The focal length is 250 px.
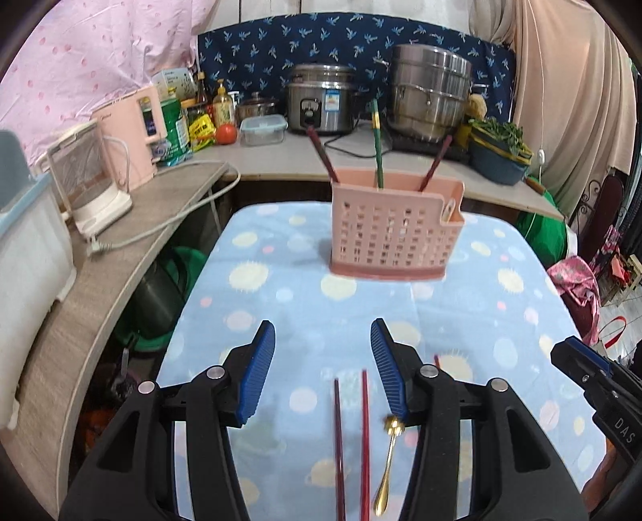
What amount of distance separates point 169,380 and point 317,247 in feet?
1.005

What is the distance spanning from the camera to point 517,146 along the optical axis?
0.490 m

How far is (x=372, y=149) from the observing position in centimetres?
69.2

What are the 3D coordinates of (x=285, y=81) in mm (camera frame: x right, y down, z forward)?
(-161, -782, 866)

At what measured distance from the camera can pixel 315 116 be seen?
2.286 ft

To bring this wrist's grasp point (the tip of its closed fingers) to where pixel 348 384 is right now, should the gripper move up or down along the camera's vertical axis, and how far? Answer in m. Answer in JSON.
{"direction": "down", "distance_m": 0.103}

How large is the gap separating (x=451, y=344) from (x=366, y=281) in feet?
0.504

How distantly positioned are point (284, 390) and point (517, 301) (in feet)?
1.252

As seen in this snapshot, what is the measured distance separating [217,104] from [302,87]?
36.1 centimetres

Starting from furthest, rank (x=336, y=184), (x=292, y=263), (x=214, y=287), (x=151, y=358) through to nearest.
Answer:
(x=151, y=358), (x=292, y=263), (x=214, y=287), (x=336, y=184)

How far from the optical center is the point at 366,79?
2.724 feet

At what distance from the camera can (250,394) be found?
0.248 feet

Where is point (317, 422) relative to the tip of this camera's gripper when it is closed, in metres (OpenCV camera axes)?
(-0.004, 0.134, 0.085)

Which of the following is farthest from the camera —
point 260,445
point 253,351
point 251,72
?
point 251,72

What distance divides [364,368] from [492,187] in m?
0.653

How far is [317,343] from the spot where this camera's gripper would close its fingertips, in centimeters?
16.9

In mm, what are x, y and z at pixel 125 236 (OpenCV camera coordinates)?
(-344, -42, 330)

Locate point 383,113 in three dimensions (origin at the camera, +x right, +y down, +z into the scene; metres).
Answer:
(0.283, -0.676, 0.966)

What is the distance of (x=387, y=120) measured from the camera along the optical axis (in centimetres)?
79.0

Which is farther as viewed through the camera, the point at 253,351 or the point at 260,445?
the point at 260,445

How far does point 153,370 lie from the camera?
448 mm

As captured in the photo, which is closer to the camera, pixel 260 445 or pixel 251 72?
pixel 260 445

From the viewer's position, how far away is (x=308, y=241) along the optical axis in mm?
426

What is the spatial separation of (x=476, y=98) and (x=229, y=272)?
0.964m

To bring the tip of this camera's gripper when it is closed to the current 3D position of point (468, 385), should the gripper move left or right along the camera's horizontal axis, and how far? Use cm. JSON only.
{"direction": "right", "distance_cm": 5.3}

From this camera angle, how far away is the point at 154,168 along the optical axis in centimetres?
50.9

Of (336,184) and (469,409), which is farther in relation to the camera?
(336,184)
